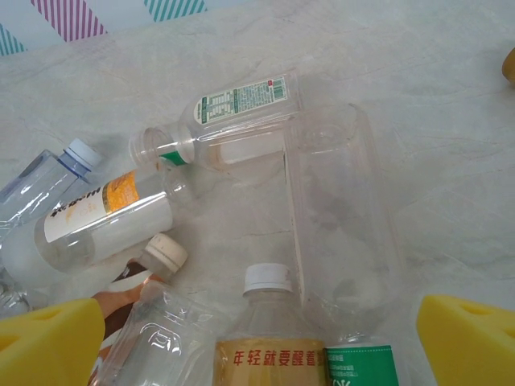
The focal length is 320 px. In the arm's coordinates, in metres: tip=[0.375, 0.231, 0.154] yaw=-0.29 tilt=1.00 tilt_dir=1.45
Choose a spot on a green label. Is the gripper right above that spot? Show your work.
Green label: at (355, 366)
Going straight down, the gripper lands at: (303, 340)
Gap right in the picture ~ 0.024 m
Gap up in the picture ~ -0.013 m
Picture right, in the arm's axes = (cos(yaw), sin(yaw)) = (cos(-0.29), sin(-0.29)) = (0.958, -0.286)
Picture up, in the arm's axes = (-sin(yaw), cos(yaw)) = (0.286, 0.958)
Move = gap right * picture right + gap up * picture up = 0.024 * (0.958, -0.286) + (-0.013) * (0.286, 0.958) = (0.019, -0.019) m
Target = tip + move = (0.375, 0.231) + (0.019, -0.019) = (0.394, 0.212) m
Distance to move = sqrt(0.019**2 + (-0.019)**2) = 0.027 m
Lined up (within 0.02 m)? 0.027 >= 0.02, so no
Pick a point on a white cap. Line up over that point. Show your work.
White cap: at (269, 275)
Going straight down, the gripper lands at: (303, 340)
Gap right in the picture ~ -0.021 m
Gap up in the picture ~ 0.041 m
Picture right, in the arm's axes = (cos(yaw), sin(yaw)) = (cos(-0.29), sin(-0.29)) = (0.958, -0.286)
Picture up, in the arm's axes = (-sin(yaw), cos(yaw)) = (0.286, 0.958)
Move = gap right * picture right + gap up * picture up = -0.021 * (0.958, -0.286) + 0.041 * (0.286, 0.958) = (-0.008, 0.045) m
Target = tip + move = (0.375, 0.231) + (-0.008, 0.045) = (0.367, 0.276) m
Distance to move = sqrt((-0.008)**2 + 0.045**2) = 0.046 m
Lined up before moving (within 0.02 m)? 0.046 >= 0.02, so no
